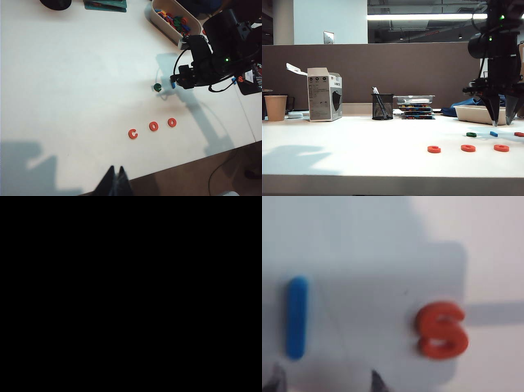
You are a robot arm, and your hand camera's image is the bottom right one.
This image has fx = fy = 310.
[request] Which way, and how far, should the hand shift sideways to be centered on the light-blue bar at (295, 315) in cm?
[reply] left: 1.5 centimetres
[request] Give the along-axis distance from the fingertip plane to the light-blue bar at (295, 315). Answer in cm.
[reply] 2.7 centimetres
